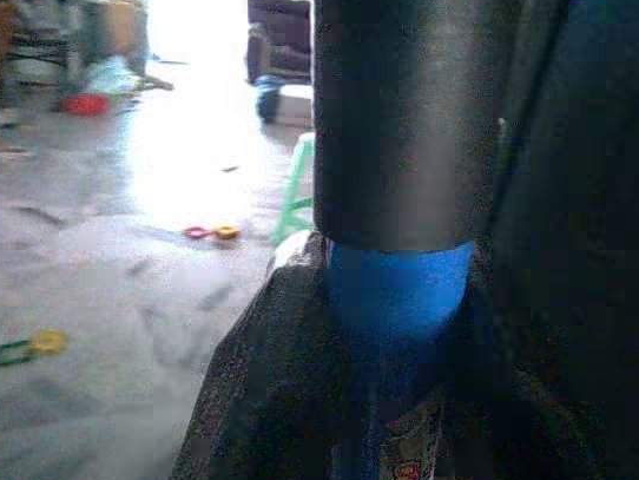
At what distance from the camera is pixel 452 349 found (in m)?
0.072

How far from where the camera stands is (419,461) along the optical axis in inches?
3.25

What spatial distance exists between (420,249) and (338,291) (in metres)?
0.014

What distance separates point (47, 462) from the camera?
94.7cm

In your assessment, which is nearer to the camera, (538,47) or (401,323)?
(401,323)

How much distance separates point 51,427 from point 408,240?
1.163 metres

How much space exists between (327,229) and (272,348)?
0.68 inches

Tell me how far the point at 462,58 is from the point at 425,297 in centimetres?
3.1

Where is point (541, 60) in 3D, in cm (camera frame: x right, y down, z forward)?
(31.0, -25.0, 64.8)

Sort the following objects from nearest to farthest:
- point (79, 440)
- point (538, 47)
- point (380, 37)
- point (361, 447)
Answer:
point (380, 37)
point (361, 447)
point (538, 47)
point (79, 440)

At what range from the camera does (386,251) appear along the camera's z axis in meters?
0.061

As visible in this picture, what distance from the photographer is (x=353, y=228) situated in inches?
2.44

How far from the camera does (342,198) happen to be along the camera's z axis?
0.062 m

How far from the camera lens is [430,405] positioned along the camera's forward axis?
0.076 m

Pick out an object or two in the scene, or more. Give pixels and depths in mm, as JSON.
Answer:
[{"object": "blue handle", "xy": [396, 302], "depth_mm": 65}]

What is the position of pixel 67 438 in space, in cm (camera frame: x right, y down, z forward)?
(-49.9, 39.4, 99.5)

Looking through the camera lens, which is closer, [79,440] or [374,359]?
[374,359]

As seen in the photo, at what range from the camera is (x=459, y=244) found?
0.063 m
